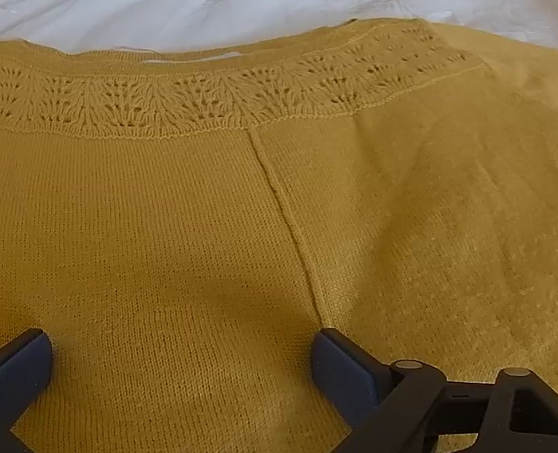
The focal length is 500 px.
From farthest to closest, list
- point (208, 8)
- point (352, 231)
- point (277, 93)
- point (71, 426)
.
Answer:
point (208, 8)
point (277, 93)
point (352, 231)
point (71, 426)

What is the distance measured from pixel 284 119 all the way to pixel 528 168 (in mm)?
109

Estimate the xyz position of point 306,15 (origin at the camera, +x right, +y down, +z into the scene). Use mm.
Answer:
(22, -134, 301)

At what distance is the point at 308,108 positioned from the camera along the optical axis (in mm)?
213

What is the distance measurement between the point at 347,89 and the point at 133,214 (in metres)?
0.122

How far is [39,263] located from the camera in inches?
5.47

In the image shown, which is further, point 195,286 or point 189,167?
point 189,167

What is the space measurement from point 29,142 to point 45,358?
104mm

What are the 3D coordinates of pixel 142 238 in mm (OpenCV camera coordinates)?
(-42, 4, 151)

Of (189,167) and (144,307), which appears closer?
(144,307)

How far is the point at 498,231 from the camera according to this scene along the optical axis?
16.7 cm

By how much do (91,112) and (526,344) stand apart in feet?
0.617

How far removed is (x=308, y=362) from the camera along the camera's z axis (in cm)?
12.9

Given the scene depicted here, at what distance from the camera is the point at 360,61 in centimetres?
25.2

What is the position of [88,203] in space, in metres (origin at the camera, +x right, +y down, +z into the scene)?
(-0.064, -0.008, 0.159)

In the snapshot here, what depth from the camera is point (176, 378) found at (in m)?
0.120

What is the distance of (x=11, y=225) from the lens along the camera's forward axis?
0.485ft

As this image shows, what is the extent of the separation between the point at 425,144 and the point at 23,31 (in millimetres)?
237

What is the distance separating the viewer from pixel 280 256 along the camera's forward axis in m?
0.153

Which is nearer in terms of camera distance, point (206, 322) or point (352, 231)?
point (206, 322)

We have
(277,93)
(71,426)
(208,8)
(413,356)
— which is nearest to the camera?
(71,426)

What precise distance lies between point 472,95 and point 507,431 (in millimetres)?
200

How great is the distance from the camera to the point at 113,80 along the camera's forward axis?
22.0 centimetres
